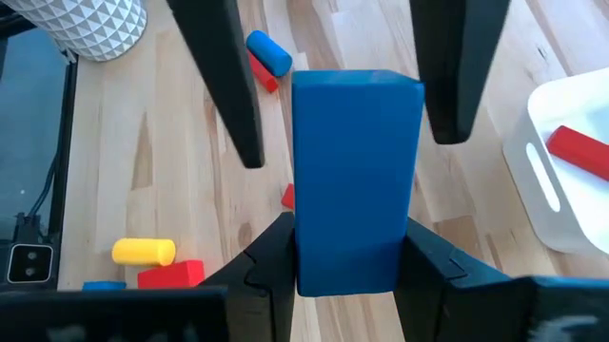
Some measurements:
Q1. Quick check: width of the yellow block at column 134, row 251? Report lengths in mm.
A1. 28 mm

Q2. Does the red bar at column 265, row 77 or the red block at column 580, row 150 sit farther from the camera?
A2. The red bar

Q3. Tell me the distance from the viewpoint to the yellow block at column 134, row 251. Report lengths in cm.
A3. 33.6 cm

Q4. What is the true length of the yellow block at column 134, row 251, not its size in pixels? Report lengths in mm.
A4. 69 mm

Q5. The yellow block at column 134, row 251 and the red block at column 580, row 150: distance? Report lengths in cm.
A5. 46.1 cm

